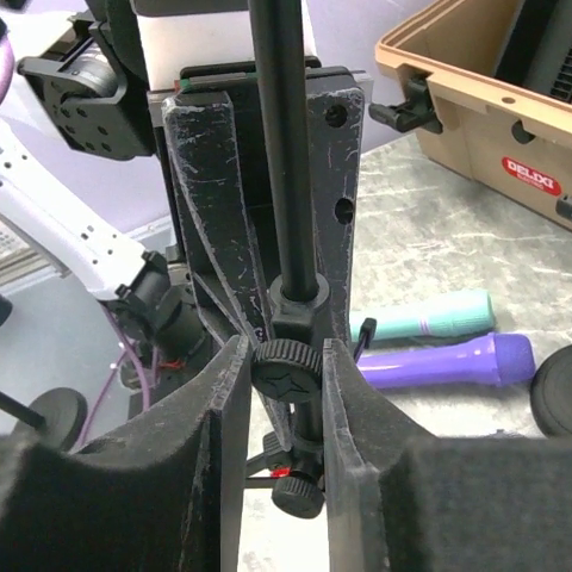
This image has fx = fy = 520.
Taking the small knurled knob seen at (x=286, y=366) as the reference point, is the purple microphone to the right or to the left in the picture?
right
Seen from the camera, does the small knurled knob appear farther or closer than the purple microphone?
closer
